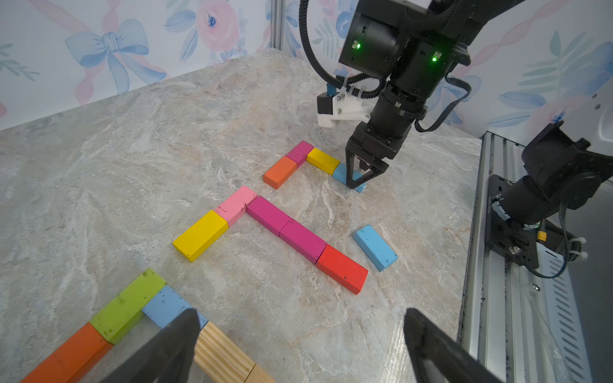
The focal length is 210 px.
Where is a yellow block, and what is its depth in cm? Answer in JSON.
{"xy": [194, 241], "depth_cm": 26.3}
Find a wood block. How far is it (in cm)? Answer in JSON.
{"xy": [116, 319], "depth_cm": 20.4}
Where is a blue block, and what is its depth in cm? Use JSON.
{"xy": [367, 237], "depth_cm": 30.2}
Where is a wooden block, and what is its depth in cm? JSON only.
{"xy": [77, 355], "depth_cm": 18.6}
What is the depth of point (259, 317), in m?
0.235
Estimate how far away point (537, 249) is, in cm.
35.0
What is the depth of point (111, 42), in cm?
42.9
